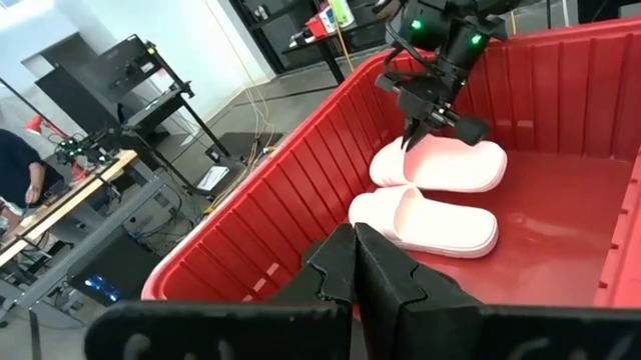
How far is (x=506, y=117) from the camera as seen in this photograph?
537 millimetres

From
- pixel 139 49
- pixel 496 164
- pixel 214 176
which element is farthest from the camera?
pixel 214 176

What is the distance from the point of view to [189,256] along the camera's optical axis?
1.431 ft

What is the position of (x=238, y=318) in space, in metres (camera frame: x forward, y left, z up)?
(0.034, 0.009, -0.014)

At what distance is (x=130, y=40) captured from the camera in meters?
2.69

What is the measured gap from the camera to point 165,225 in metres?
3.01

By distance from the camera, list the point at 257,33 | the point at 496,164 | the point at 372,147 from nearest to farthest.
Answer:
the point at 496,164, the point at 372,147, the point at 257,33

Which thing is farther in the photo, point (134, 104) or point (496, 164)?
point (134, 104)

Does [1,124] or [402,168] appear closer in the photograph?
[402,168]

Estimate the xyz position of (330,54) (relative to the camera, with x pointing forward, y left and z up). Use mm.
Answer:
(2890, -60, 1152)

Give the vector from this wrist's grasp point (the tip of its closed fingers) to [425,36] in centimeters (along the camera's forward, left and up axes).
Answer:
(31.7, -12.5, 21.4)

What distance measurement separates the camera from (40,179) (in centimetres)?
262.7

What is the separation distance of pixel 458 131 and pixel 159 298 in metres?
0.46

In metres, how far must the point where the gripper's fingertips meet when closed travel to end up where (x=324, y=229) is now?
0.49

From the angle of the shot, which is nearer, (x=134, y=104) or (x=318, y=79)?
(x=134, y=104)

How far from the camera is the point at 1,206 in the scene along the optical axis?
8.369ft

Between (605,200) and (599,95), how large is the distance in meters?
0.14

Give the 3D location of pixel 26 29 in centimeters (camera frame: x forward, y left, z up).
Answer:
(318.2, 293.6, 152.4)

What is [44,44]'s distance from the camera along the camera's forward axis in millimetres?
3287

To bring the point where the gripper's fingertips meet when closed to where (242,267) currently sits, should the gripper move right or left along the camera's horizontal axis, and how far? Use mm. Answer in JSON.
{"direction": "left", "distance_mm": 133}

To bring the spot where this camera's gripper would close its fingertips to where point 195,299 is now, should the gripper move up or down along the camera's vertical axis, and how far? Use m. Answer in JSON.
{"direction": "down", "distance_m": 0.140}

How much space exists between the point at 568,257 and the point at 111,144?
3322 millimetres

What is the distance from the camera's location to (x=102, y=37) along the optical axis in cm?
362.9

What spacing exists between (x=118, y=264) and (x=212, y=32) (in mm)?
3416

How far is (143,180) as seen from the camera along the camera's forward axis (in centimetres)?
274.0

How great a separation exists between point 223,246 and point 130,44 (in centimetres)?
294.7

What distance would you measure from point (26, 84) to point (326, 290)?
3.88 m
